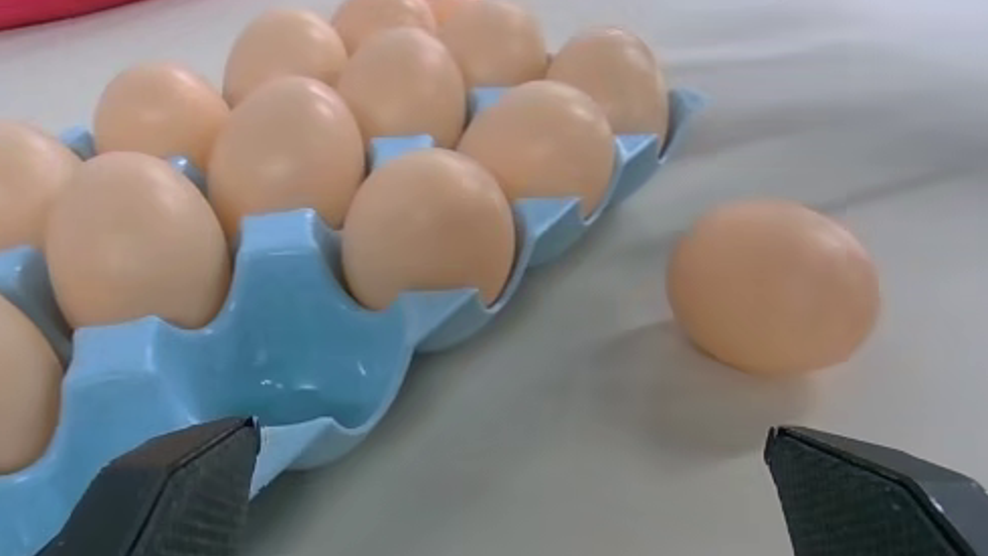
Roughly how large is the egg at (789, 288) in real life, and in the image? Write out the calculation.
Actual size ≈ 4.4 cm
Endpoints: (667, 288), (877, 288)
Size in pixels = 877 - 667 = 210 px
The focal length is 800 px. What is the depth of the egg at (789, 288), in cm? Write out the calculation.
Depth = focal length × actual size / size in pixels = 800 × 4.4 / 210 = 16.8 cm
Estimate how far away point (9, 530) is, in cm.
13.0
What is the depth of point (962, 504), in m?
0.072
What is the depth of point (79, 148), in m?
0.204
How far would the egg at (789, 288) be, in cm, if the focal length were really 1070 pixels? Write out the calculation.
Depth = focal length × actual size / size in pixels = 1070 × 4.4 / 210 = 22.4 cm
